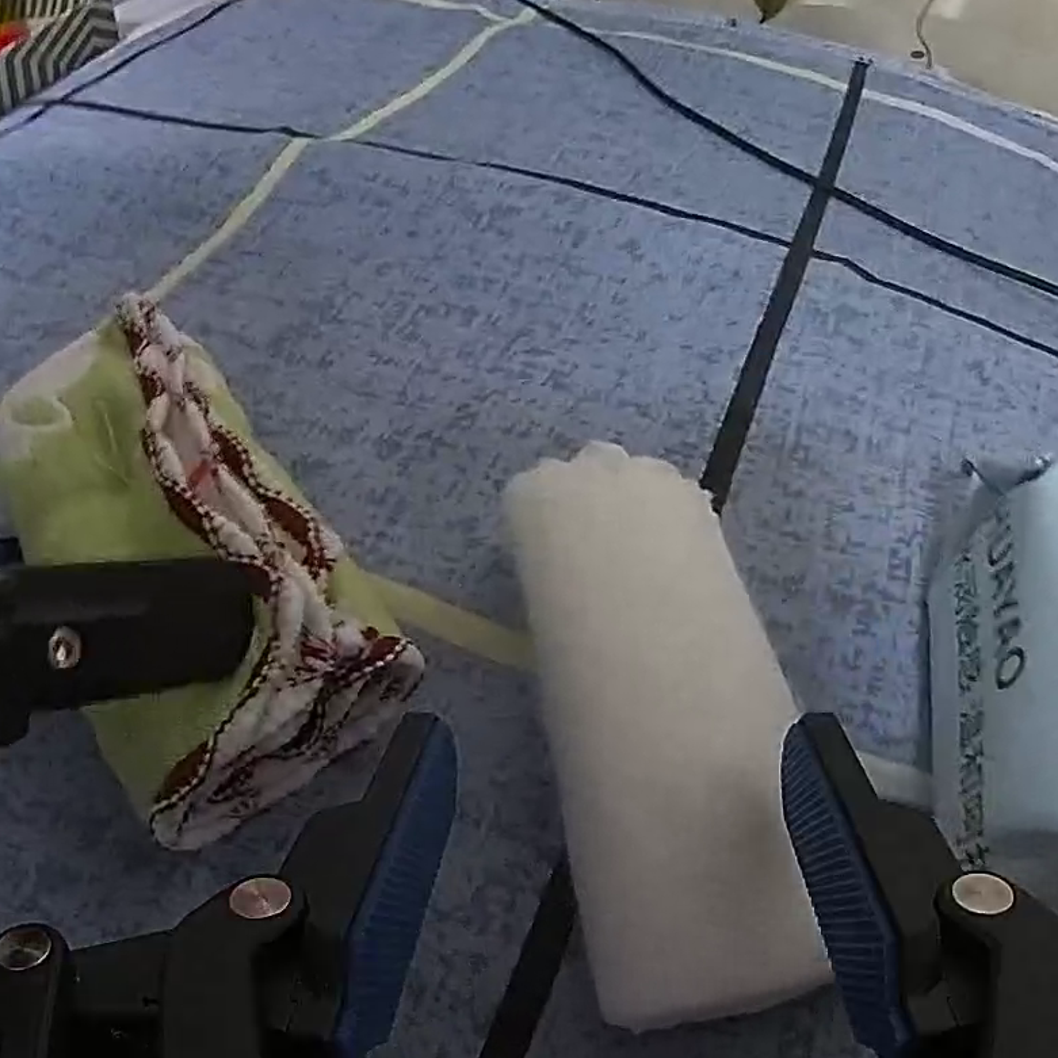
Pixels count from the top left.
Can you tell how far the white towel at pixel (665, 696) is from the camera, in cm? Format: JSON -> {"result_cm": 13.4}
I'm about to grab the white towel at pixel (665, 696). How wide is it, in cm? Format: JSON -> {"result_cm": 4.2}
